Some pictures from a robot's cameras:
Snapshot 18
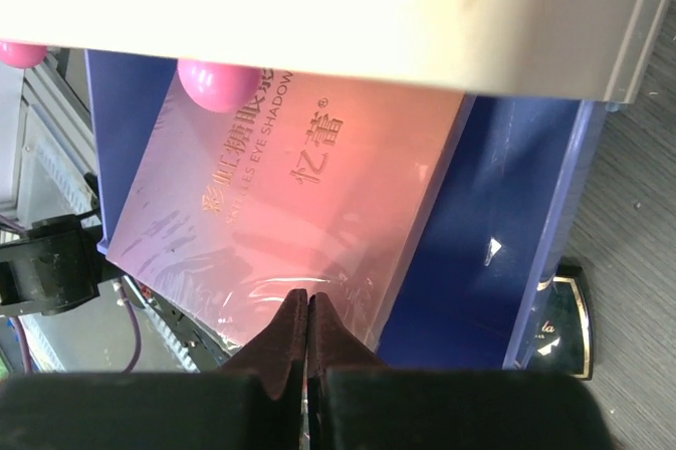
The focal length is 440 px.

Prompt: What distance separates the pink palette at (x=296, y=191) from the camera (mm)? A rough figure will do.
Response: 168mm

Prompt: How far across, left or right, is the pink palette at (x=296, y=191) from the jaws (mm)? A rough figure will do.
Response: 4mm left

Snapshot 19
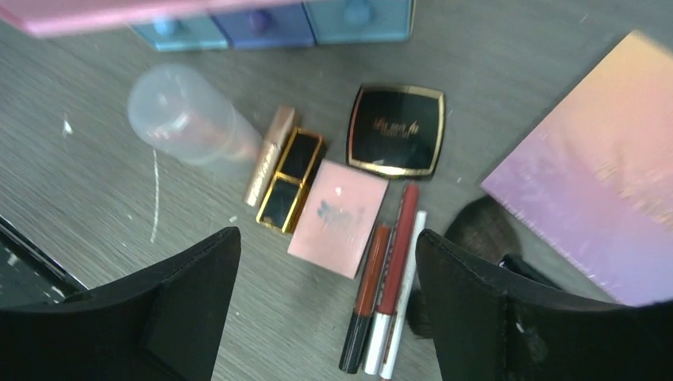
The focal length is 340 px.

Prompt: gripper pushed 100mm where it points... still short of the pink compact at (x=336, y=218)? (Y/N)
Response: N

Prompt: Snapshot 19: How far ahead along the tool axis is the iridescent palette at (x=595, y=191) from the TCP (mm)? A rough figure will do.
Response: 65mm

